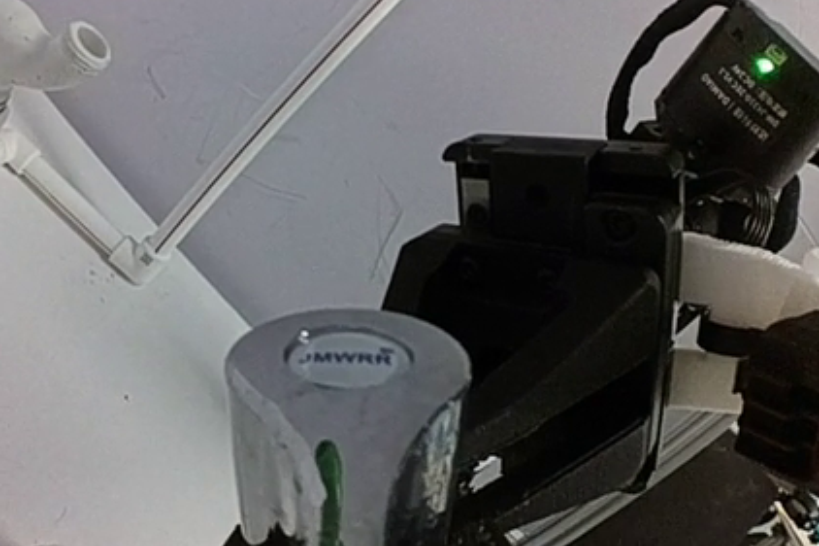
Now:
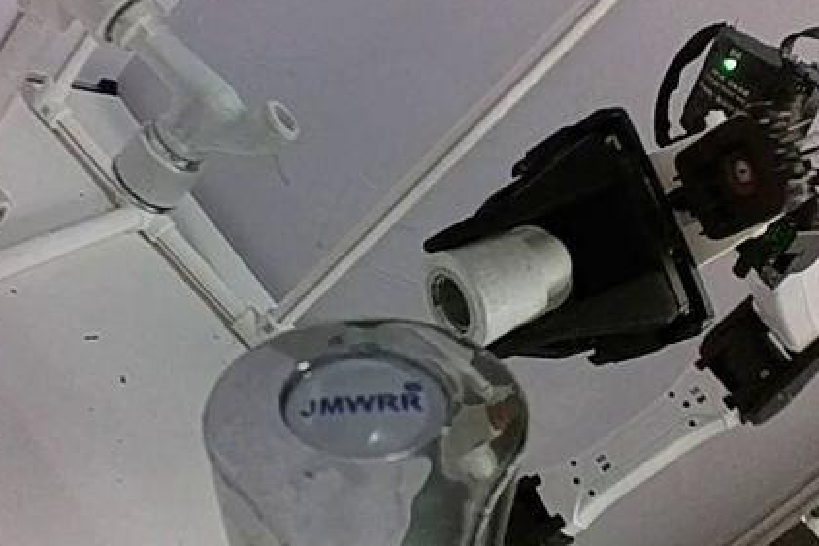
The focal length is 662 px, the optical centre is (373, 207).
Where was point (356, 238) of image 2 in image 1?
[232, 155]
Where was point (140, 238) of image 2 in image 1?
[6, 171]
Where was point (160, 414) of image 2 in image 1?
[33, 369]
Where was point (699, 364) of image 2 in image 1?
hidden
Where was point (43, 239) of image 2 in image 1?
out of view
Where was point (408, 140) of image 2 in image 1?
[289, 44]
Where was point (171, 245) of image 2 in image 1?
[39, 176]
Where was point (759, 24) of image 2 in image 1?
out of view
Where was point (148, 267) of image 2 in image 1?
[15, 203]
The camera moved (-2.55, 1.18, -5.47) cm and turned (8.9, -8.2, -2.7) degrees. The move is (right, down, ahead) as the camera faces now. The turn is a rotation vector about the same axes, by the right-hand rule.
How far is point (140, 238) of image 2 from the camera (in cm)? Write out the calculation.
In image 1: (6, 171)
Lens distortion: too large to triangulate
Estimated depth ≈ 70.0 cm
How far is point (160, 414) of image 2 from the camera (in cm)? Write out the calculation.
In image 1: (33, 369)
Lens distortion: too large to triangulate
Estimated depth ≈ 52.8 cm
